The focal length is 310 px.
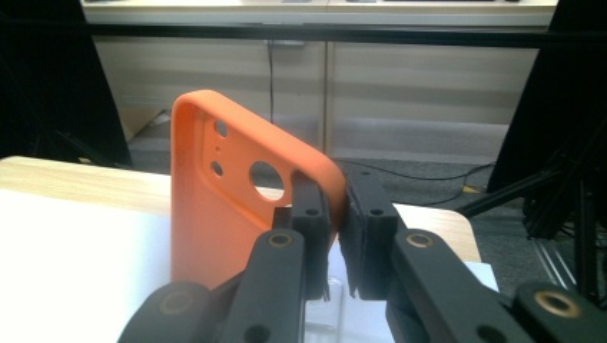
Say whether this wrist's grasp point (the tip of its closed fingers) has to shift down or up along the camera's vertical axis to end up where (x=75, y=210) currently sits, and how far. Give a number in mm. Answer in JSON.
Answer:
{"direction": "down", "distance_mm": 48}

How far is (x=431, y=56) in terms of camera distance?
50.35 inches

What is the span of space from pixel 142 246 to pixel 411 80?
4.210ft

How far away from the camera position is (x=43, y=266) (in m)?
0.350

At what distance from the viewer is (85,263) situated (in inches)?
13.81

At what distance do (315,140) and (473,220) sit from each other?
867mm

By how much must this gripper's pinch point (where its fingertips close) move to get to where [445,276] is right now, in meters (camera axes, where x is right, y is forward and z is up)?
(0.018, -0.055, -0.013)

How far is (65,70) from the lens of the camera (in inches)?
46.82

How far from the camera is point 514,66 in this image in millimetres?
1253

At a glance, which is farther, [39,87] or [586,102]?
[39,87]

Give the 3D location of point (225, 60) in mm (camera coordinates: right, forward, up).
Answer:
(-353, 1418, 504)

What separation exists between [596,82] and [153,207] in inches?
47.06

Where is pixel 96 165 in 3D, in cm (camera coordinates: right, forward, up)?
(-97.7, 146.3, 2.7)

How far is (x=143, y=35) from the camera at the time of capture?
0.989 meters

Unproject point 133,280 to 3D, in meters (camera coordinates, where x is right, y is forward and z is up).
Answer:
(-0.182, 0.333, -0.119)

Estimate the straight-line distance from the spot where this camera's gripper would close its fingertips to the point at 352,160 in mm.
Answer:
1642

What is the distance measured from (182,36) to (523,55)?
127.7 cm

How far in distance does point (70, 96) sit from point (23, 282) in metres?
1.205

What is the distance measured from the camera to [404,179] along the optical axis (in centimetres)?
157.0

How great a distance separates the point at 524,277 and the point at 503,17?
94.6 centimetres

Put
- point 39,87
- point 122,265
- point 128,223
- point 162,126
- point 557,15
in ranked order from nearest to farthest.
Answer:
point 122,265 → point 128,223 → point 557,15 → point 39,87 → point 162,126

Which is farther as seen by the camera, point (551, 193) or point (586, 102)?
point (551, 193)

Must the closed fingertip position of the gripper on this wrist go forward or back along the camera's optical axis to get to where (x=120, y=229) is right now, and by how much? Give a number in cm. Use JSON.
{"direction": "forward", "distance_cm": 27.8}

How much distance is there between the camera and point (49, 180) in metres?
0.510

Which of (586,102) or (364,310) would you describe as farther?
(586,102)

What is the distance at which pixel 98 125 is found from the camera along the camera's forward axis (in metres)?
1.338

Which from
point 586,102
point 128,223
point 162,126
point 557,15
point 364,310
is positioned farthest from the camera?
point 162,126
